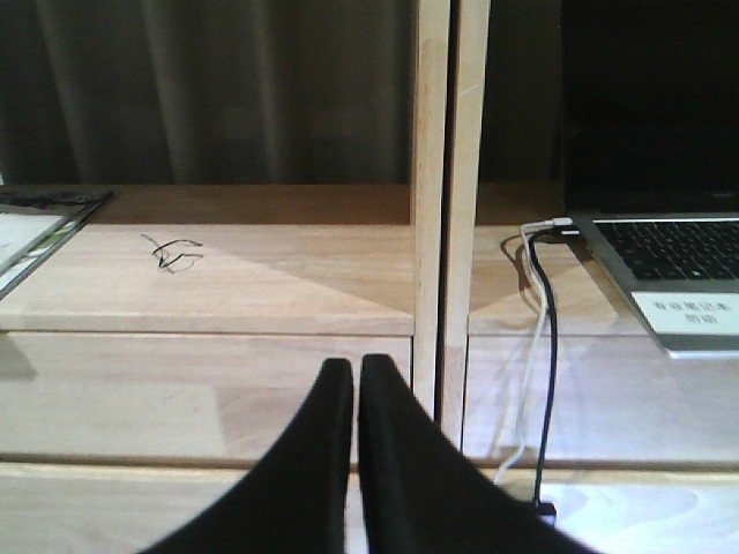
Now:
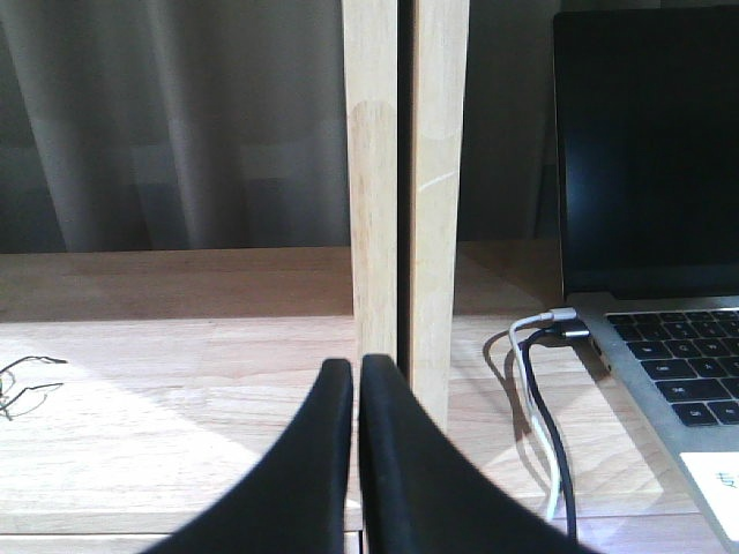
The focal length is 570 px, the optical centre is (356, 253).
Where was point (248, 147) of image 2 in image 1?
[319, 107]
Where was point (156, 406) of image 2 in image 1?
[270, 268]
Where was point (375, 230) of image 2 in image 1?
[432, 120]
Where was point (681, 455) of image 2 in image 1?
[632, 293]
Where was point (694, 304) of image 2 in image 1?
[661, 216]
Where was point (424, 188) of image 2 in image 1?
[462, 94]
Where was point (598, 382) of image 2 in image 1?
[583, 262]
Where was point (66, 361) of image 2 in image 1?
[202, 244]
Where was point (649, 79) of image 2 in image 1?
[634, 48]
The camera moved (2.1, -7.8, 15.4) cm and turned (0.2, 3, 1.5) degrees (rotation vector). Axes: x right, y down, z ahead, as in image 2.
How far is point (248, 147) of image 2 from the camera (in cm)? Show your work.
Same point in image 1: (319, 107)
Lens distortion: small
With the camera's turn undone = (319, 107) rotated by (-0.2, -3, -1.5) degrees = (285, 110)
Parallax in x = 285 − 248 = 37 px
Pixels from centre = 285 − 356 = -71 px
Depth = (focal length × move right − pixels from centre × move ahead) / parallax = (570 × 2.1 − (-71) × 15.4) / 37 = (1197 − (-1093.4)) / 37 = 2290.4 / 37 = 61.9 cm
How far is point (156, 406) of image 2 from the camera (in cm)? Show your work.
Same point in image 1: (270, 268)
Lens distortion: small
With the camera's turn undone = (270, 268) rotated by (-0.2, -3, -1.5) degrees = (240, 273)
Parallax in y = 273 − 406 = -133 px
Pixels from centre = 273 − 253 = 20 px
Depth = (focal length × move down − pixels from centre × move ahead) / parallax = (570 × (-7.8) − 20 × 15.4) / (-133) = (-4446 − 308) / (-133) = -4754 / (-133) = 35.7 cm
